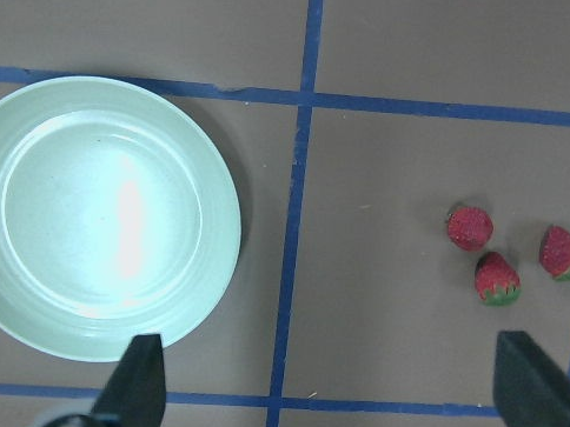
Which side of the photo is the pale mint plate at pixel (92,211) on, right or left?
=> Left
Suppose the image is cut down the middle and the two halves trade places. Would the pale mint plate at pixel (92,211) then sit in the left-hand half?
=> No
